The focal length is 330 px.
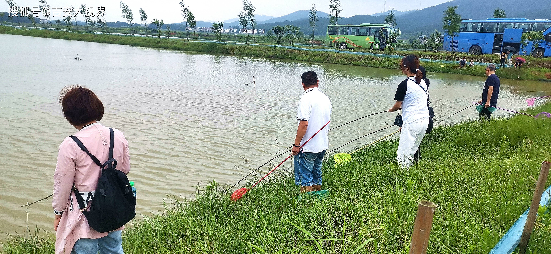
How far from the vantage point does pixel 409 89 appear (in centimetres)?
404

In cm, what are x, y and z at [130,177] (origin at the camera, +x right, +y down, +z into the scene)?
(-223, 77, 509)

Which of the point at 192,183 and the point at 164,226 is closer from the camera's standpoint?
the point at 164,226

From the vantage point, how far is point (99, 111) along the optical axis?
209 cm

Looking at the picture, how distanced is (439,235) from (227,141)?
510 cm

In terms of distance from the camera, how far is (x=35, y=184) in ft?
15.4

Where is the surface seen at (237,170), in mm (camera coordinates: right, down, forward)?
(-635, 727, 5516)

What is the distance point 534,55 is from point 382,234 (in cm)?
3098

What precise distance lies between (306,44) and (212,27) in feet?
46.8

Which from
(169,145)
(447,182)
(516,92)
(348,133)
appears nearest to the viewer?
(447,182)

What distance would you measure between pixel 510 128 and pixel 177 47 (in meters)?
39.3

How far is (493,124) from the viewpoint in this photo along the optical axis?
18.5 ft

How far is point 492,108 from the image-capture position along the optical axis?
6020 millimetres

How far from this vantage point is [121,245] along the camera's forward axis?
2.48 metres

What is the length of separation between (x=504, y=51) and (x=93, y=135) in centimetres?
3242

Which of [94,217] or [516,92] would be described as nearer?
[94,217]

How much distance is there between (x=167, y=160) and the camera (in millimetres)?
5805

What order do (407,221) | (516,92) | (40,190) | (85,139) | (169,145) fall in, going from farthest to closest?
(516,92) → (169,145) → (40,190) → (407,221) → (85,139)

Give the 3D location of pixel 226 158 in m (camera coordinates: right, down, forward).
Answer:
(-0.89, 0.57, 6.00)

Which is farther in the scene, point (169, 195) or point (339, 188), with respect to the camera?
point (169, 195)

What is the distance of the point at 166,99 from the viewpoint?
1113cm

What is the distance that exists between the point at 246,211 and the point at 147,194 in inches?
79.2

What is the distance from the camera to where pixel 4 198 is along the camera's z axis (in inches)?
170
